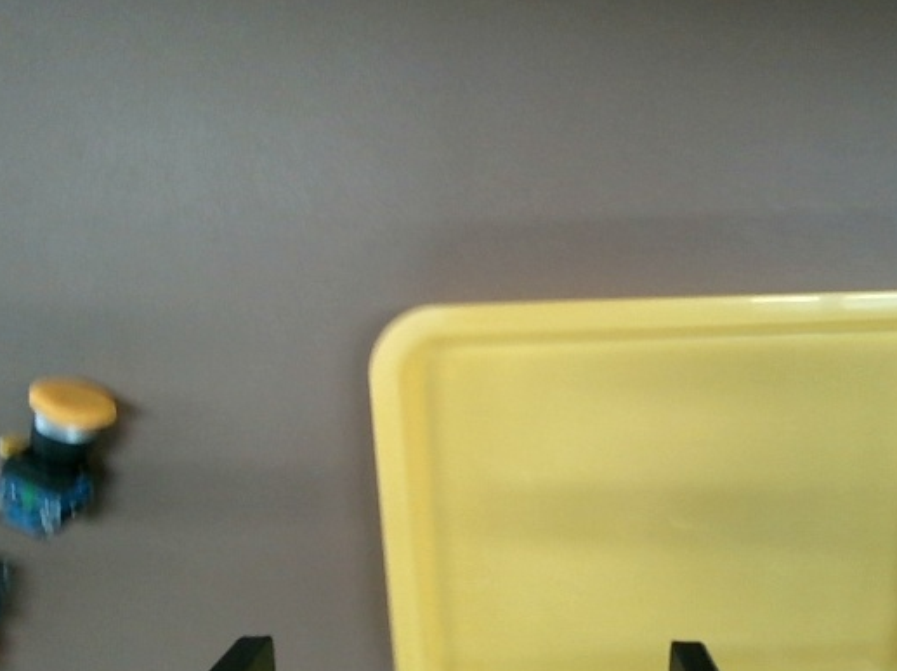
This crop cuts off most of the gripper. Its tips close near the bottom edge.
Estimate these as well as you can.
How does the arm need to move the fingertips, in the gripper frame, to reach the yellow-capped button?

23.3 centimeters to the left / 1.5 centimeters up / 19.4 centimeters forward.

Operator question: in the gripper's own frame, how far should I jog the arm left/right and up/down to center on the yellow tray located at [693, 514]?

11.0 centimeters to the right / 2.5 centimeters down.

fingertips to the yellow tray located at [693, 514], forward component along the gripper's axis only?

21.9 centimeters.

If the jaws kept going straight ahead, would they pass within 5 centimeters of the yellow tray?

No.

